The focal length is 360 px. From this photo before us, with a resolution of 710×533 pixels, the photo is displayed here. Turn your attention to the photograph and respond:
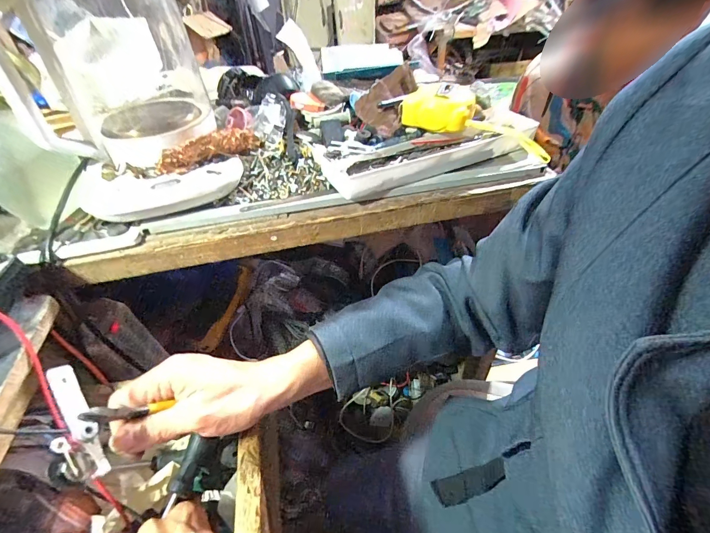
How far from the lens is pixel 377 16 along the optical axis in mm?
2231

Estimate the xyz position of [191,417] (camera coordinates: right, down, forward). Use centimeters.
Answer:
(-12.2, 11.3, 26.9)

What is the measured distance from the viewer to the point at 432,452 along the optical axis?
504 mm

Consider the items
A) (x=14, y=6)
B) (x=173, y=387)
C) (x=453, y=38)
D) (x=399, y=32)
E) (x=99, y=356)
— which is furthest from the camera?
(x=399, y=32)

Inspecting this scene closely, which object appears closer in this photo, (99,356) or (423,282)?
(423,282)

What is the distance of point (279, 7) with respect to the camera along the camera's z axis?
2.281 meters

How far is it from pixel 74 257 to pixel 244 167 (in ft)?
0.652

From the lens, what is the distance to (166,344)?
2.157ft

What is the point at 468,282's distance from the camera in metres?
0.373

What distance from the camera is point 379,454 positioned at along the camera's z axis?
1.758 feet

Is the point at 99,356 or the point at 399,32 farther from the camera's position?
the point at 399,32

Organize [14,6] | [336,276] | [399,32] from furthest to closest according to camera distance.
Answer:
[399,32] > [336,276] > [14,6]

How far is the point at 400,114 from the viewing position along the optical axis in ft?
1.432

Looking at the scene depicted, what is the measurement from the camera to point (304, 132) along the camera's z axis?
465 mm

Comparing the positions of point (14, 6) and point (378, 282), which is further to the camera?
point (378, 282)

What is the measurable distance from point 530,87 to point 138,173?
0.964 m

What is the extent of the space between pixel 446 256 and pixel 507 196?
30.5 cm

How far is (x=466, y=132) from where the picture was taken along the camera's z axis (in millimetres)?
459

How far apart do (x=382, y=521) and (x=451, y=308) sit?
334mm

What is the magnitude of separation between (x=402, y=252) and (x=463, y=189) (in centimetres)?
31.6

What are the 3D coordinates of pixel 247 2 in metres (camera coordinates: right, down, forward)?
(-0.562, -1.379, 1.867)

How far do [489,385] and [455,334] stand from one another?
0.308 m

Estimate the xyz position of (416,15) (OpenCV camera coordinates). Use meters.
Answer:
(0.359, -1.471, 2.093)
